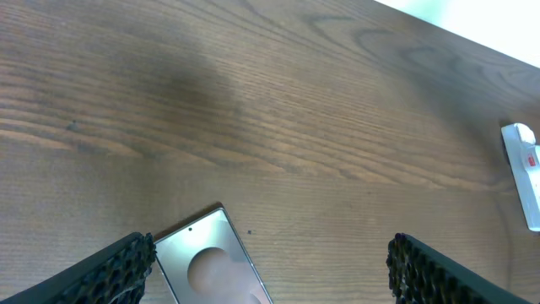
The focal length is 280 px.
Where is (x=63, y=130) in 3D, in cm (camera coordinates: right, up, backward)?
(-19.8, 2.1, -25.8)

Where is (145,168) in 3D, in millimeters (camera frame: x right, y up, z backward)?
(-128, -16, -277)

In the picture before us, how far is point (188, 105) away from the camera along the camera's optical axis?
1.028 ft

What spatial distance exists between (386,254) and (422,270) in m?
0.321

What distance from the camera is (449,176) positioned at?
0.456 m

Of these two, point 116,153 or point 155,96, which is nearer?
point 116,153

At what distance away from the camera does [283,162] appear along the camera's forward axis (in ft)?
1.114

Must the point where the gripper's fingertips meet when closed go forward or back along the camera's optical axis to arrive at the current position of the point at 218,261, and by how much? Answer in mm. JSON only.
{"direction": "forward", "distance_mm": 175}

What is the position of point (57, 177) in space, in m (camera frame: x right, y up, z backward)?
(-0.194, -0.023, -0.246)

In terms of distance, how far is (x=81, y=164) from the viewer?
256mm

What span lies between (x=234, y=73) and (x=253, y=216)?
178 mm

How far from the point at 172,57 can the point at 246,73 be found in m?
0.092

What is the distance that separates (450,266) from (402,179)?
372 millimetres

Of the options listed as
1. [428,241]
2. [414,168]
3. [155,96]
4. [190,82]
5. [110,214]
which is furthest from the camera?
[414,168]

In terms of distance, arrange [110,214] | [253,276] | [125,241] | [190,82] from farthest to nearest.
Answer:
1. [190,82]
2. [253,276]
3. [110,214]
4. [125,241]

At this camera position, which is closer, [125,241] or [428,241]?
[125,241]

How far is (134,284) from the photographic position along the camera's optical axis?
3.40 inches

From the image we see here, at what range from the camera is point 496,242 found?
454 mm

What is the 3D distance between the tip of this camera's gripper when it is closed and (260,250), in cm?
21.6

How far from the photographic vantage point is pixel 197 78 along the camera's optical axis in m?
0.327

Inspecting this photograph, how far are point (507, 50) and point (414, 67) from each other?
0.352 m

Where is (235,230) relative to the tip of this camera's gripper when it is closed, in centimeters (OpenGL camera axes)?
(-3.7, -4.6, -18.9)

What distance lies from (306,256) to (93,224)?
221 mm

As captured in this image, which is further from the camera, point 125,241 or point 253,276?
point 253,276

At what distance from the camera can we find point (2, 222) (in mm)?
223

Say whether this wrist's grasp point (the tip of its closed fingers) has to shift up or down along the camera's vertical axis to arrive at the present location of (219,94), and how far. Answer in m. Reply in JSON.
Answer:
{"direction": "up", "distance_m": 0.104}

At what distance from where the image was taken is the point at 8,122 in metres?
0.243
